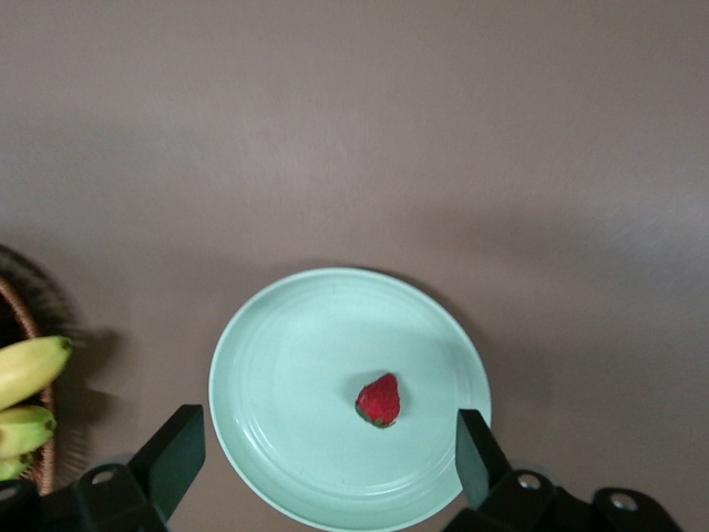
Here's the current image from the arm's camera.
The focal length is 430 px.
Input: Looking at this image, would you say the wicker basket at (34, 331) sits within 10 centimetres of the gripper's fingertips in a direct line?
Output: no
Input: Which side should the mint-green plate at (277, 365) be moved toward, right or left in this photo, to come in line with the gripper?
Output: right
